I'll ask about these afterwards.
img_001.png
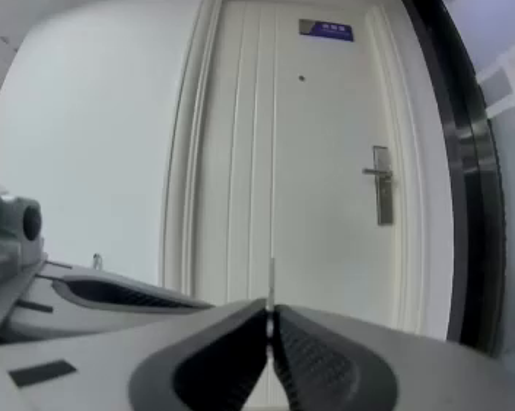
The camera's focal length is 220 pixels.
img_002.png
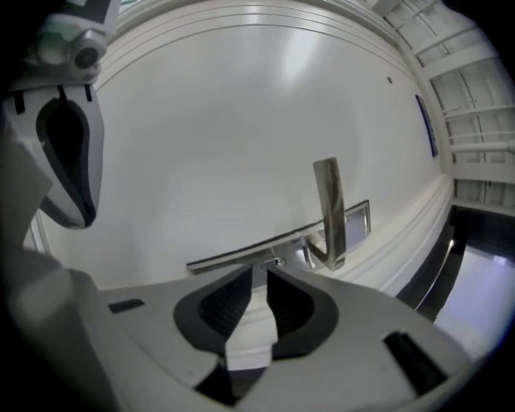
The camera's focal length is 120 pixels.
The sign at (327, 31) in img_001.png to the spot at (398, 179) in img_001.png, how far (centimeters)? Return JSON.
{"value_cm": 80.3}
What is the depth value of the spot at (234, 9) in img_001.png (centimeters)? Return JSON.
{"value_cm": 88.7}
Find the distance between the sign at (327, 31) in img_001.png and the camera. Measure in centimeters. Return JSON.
{"value_cm": 86.9}
